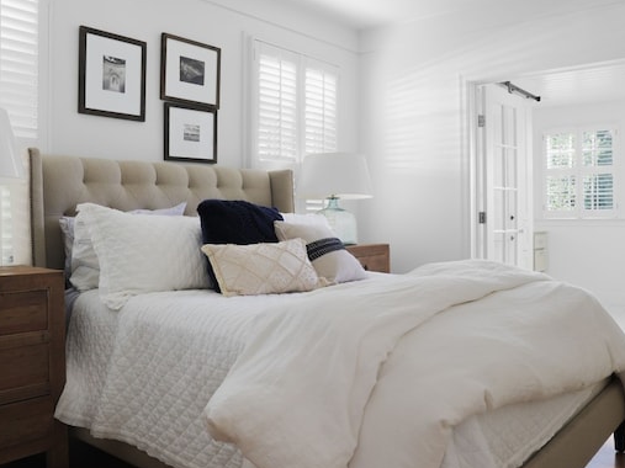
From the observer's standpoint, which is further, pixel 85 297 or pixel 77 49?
pixel 77 49

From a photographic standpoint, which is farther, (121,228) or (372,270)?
(372,270)

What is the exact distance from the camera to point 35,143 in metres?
2.90

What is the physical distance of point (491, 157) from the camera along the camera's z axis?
180 inches

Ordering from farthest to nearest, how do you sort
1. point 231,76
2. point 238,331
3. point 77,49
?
point 231,76 → point 77,49 → point 238,331

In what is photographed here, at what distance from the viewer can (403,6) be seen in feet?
14.0

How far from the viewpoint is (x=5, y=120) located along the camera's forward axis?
2384 mm

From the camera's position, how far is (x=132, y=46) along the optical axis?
329cm

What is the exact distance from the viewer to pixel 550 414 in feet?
5.96

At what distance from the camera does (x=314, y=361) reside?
1499 millimetres

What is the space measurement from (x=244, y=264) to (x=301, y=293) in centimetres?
26

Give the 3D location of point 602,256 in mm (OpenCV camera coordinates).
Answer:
(3398, 267, 7095)

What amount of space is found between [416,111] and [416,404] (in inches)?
138

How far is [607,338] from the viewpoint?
86.6 inches

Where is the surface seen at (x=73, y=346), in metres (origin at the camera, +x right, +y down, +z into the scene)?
(-0.96, 0.45, 2.48)

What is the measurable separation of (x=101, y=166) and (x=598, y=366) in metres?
2.35

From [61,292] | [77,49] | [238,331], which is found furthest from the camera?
[77,49]

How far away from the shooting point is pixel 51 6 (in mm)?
2945

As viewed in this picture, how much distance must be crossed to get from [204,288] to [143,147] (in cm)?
115

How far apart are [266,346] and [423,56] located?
11.4 ft

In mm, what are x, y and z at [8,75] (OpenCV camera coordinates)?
(-1387, -722, 2791)

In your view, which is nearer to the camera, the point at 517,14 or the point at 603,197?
the point at 517,14

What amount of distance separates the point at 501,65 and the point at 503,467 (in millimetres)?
3281
